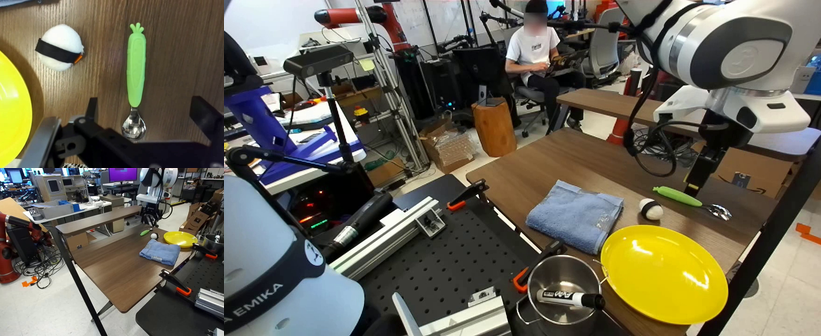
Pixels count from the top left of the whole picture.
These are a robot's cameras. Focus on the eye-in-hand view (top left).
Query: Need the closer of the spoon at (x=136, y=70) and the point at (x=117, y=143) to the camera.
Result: the point at (x=117, y=143)
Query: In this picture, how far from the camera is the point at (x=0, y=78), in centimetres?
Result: 20.3 cm
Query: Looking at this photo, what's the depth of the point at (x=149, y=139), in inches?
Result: 8.9 in
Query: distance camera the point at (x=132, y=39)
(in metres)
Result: 0.185 m
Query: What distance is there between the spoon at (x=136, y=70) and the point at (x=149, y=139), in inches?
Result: 3.9 in
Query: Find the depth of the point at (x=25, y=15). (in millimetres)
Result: 189 mm
